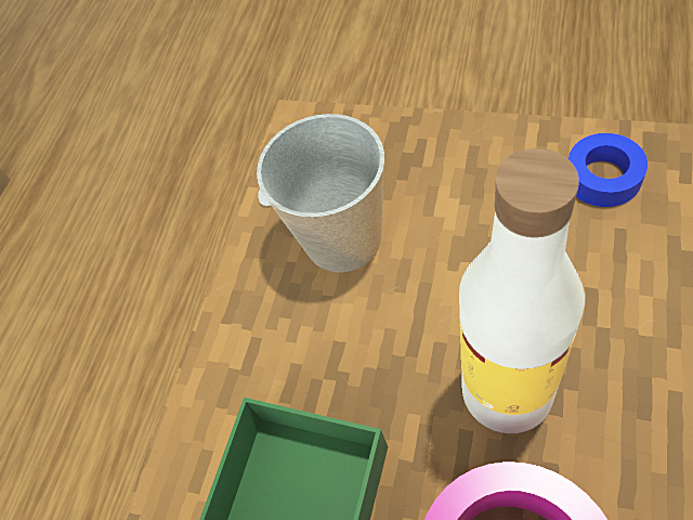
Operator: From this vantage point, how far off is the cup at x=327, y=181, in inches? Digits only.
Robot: 20.1
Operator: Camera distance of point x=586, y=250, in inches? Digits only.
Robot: 19.0
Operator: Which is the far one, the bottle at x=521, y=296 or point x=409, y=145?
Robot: point x=409, y=145
